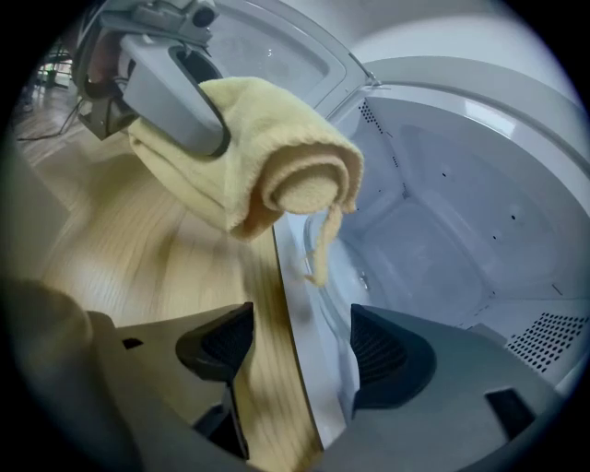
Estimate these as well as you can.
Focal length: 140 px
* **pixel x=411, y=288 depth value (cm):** 24.0
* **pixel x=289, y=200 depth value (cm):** 7.1
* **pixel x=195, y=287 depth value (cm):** 9.4
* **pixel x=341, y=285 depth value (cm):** 15.8
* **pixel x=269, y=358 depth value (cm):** 9.4
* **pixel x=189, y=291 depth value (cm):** 8.8
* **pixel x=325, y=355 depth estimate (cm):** 8.2
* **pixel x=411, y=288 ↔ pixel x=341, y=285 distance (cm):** 21.7
